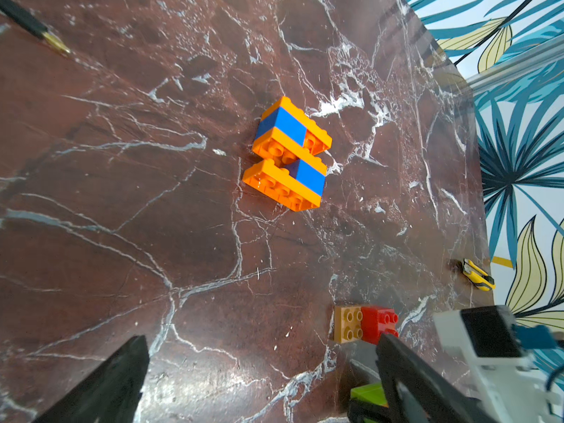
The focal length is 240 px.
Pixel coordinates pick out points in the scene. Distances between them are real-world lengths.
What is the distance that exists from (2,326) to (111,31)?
0.173m

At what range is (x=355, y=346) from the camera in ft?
0.871

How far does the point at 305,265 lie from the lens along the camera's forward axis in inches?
9.17

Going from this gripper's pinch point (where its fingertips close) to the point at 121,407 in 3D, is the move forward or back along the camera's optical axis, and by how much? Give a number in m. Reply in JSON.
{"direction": "back", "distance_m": 0.019}

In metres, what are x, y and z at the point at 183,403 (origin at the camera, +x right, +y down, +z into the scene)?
(-0.066, 0.118, 0.151)

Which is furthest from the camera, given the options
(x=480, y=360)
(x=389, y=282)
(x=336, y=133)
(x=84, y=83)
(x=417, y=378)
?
(x=389, y=282)

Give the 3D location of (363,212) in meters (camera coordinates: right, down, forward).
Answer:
(0.099, 0.001, 0.304)

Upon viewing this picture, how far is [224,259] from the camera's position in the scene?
181 mm

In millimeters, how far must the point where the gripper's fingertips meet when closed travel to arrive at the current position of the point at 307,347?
149

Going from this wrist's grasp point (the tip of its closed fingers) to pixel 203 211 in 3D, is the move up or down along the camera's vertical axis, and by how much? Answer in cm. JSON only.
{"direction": "up", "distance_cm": 5.0}

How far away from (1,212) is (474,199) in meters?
0.750

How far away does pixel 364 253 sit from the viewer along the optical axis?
11.65 inches

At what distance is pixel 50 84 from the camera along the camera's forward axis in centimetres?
12.5

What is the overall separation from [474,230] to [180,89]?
25.15 inches

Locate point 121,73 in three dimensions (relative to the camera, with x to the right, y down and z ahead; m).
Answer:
(-0.108, -0.087, 0.149)

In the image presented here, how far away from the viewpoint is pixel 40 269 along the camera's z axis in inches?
4.49

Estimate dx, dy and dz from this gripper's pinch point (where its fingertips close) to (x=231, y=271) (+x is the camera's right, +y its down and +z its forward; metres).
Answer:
(-0.032, -0.006, 0.088)

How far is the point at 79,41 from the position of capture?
0.446 feet

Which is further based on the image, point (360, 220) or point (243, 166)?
point (360, 220)

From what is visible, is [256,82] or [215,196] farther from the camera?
[256,82]

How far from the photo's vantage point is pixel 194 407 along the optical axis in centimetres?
15.5

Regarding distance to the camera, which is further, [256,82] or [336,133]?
[336,133]

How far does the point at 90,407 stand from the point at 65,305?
89 millimetres

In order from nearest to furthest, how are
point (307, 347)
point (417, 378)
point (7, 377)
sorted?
point (417, 378), point (7, 377), point (307, 347)

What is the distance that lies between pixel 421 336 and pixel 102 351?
1.280ft

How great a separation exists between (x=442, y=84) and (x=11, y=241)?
70.6 centimetres

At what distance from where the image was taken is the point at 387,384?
0.298ft
